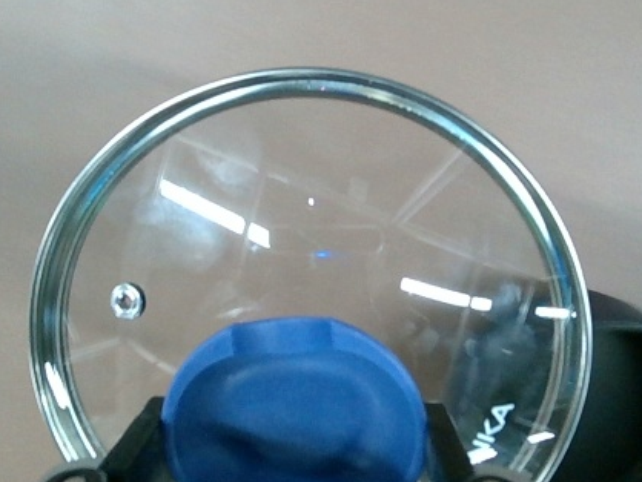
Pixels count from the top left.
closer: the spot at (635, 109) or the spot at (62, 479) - the spot at (62, 479)
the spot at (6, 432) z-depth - 443 mm
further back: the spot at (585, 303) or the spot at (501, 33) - the spot at (501, 33)
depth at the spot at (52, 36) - 386 mm
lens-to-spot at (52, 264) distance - 189 mm
